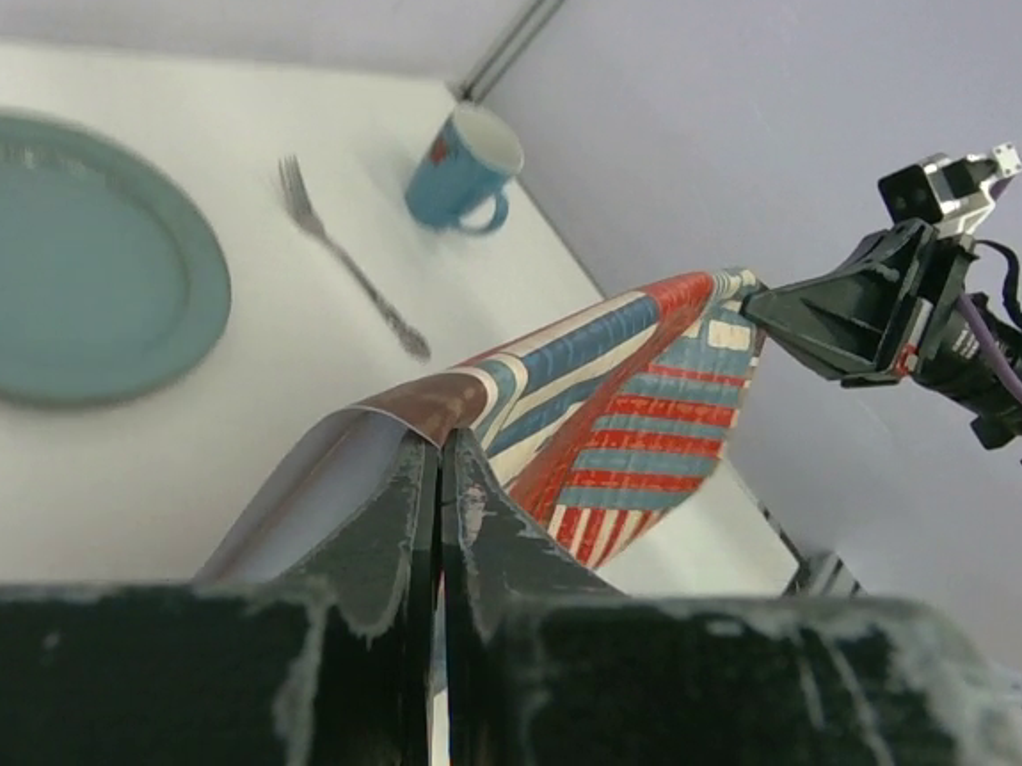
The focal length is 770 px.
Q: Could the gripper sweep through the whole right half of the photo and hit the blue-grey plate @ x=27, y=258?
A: No.
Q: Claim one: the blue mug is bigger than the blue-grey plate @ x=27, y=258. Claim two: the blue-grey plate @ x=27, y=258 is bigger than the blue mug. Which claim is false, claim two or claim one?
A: Claim one.
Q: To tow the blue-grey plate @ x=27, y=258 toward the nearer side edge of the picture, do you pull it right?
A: No.
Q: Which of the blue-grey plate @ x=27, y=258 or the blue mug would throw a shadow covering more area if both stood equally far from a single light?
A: The blue-grey plate.
